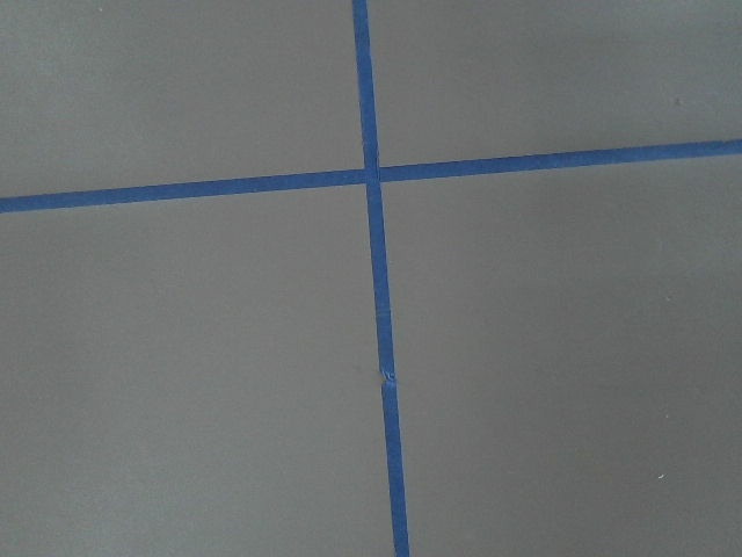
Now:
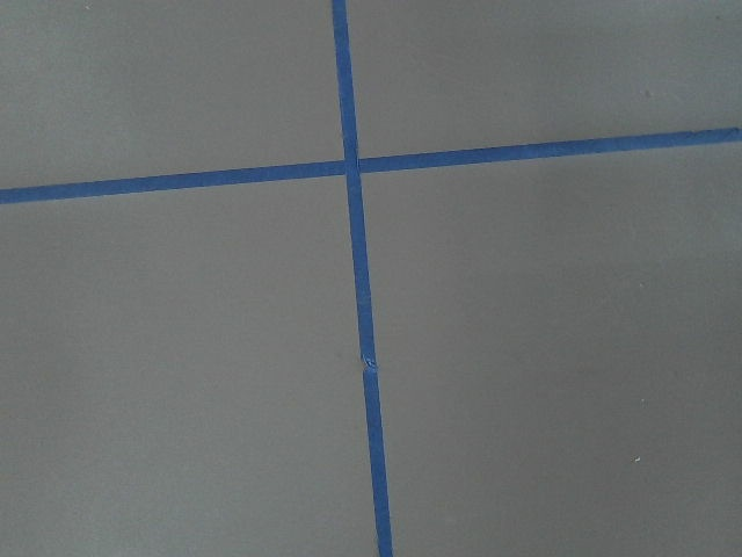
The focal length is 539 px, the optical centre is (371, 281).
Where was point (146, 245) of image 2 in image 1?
[161, 254]
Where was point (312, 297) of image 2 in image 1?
[330, 309]
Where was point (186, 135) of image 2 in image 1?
[201, 141]
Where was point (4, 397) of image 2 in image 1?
[16, 408]
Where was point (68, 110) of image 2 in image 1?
[81, 115]
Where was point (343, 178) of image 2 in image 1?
[363, 187]
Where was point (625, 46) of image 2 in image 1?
[655, 53]
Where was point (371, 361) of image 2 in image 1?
[390, 374]
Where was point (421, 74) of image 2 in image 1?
[444, 80]
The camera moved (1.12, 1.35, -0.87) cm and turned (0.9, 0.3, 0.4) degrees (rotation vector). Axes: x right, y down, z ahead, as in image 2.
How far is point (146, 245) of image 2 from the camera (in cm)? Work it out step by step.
Same point in image 1: (161, 254)
Lens distortion: small
Corrected for the turn = (161, 254) rotated by (-0.9, -0.3, -0.4) degrees = (158, 264)
Parallax in y = 264 − 245 = 19 px
Pixels from centre = 264 − 281 = -17 px
Depth = (focal length × move down − pixels from centre × move ahead) / parallax = (539 × 1.35 − (-17) × (-0.87)) / 19 = (727.65 − 14.79) / 19 = 712.86 / 19 = 37.5 cm
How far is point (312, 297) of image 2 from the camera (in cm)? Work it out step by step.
Same point in image 1: (330, 309)
Lens distortion: small
Corrected for the turn = (330, 309) rotated by (-0.9, -0.3, -0.4) degrees = (327, 318)
Parallax in y = 318 − 297 = 21 px
Pixels from centre = 318 − 281 = 37 px
Depth = (focal length × move down − pixels from centre × move ahead) / parallax = (539 × 1.35 − 37 × (-0.87)) / 21 = (727.65 − (-32.19)) / 21 = 759.84 / 21 = 36.2 cm
